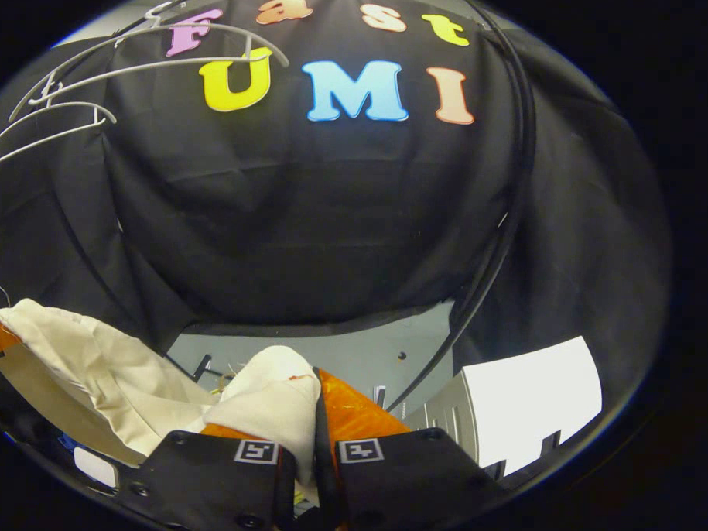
The camera sees the spot at pixel (373, 330) at a depth of 48.8 in.
The z-distance from the camera to the spot at pixel (306, 344) is 45.4 in.
Relative to the camera, the spot at pixel (350, 202) sits at a depth of 34.4 in.
The depth of the spot at pixel (134, 112) is 18.7 in.
Along the camera's viewing axis, the spot at pixel (161, 131) is 22.4 in out.
Looking through the camera, the spot at pixel (171, 142) is about 24.0 in away.
Along the camera's viewing axis, the spot at pixel (181, 130) is 23.4 in out.
A string stretched from the spot at pixel (181, 130) to the spot at pixel (350, 202) would measure 28.1 in.
